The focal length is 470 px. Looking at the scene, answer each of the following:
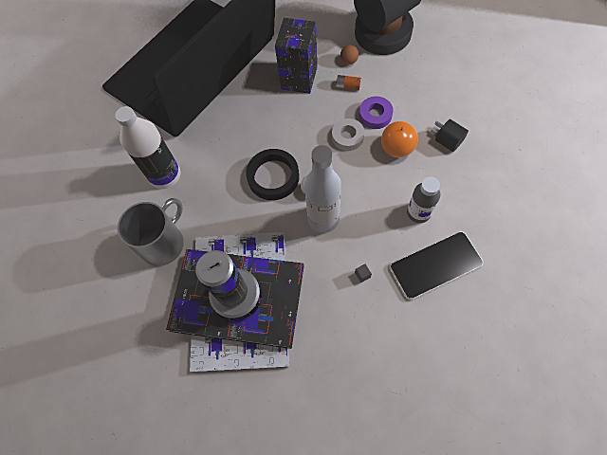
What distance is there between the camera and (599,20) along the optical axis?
1041mm

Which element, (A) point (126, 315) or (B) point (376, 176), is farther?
(B) point (376, 176)

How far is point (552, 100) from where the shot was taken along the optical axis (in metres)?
0.966

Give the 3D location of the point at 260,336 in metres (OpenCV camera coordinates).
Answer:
(-0.072, 0.183, 0.780)

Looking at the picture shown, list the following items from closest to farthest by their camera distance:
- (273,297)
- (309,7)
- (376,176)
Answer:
(273,297), (376,176), (309,7)

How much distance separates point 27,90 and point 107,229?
0.417m

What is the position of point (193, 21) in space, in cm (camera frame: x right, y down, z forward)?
(-25.6, -47.8, 108.6)

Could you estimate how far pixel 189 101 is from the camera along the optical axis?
3.028 feet

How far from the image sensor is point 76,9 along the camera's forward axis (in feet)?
3.726

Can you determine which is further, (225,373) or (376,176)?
(376,176)

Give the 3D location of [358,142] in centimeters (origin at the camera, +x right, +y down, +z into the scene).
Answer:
(10.8, -16.8, 92.8)

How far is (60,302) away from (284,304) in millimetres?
413

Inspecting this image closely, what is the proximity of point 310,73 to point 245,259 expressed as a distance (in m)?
0.411

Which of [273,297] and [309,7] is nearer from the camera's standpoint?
[273,297]

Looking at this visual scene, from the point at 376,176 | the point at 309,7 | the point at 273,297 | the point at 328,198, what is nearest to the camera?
the point at 328,198

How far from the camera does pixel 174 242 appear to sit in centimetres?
83.6

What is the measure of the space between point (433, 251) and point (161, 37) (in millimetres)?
771

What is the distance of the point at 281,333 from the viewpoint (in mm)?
781

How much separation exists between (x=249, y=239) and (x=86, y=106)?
49.4 centimetres

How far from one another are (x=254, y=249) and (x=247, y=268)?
0.047 m

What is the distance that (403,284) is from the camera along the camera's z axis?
2.703 feet

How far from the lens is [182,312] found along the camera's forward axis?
0.803 meters

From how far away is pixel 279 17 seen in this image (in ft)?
3.584
